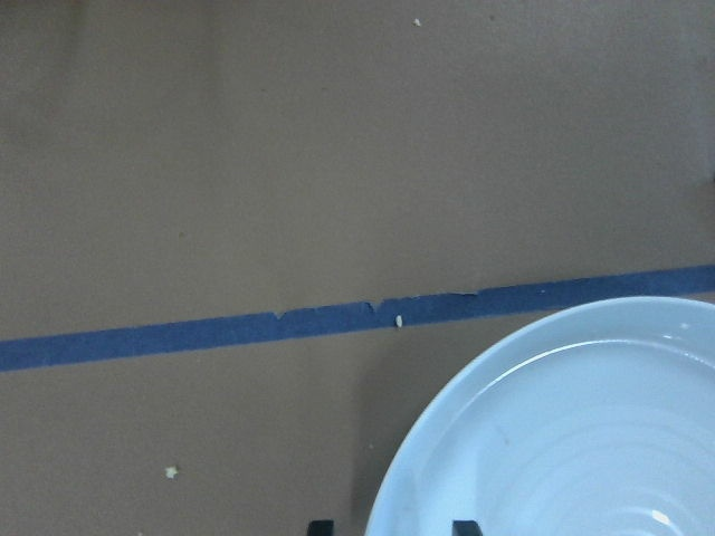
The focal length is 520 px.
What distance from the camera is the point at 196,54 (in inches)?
7.21

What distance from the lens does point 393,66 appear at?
0.616 ft

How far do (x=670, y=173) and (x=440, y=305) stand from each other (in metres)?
0.100

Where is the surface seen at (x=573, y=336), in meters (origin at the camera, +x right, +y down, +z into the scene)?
(0.069, 0.021, 0.167)

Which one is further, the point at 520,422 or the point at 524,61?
the point at 524,61

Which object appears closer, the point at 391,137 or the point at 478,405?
the point at 478,405

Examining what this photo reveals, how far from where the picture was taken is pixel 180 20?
184 mm

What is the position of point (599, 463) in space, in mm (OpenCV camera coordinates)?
(77, 62, 166)

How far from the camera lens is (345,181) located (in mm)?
182

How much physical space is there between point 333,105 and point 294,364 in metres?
0.092

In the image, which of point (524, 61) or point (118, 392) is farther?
point (524, 61)

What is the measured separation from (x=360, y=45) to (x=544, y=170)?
8.0 centimetres

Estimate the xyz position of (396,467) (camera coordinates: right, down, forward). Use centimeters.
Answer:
(1.2, 6.0, 16.0)

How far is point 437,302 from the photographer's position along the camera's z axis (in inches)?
7.07

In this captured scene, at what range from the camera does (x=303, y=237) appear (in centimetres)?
17.9

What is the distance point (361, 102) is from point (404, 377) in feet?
0.322

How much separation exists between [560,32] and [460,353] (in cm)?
12.5

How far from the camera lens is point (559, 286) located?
0.601 ft

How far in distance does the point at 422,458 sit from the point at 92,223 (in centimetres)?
13.3

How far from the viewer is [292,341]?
175mm

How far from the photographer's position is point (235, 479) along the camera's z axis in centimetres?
16.9
